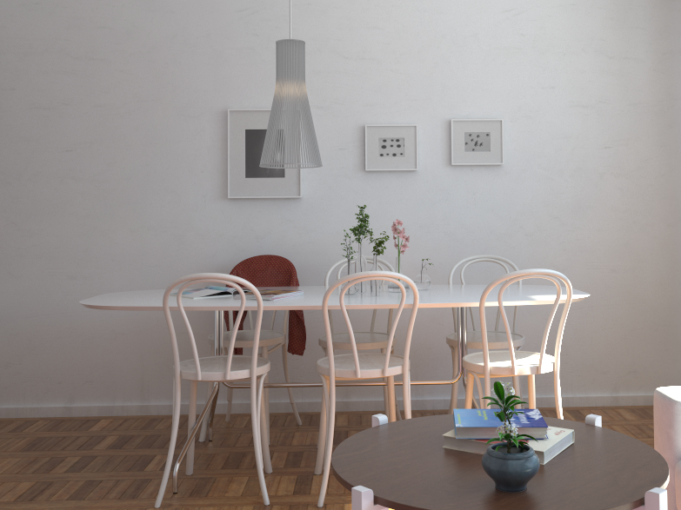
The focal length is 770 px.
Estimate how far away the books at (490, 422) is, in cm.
153.0
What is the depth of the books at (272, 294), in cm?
350.2
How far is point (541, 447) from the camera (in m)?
1.499
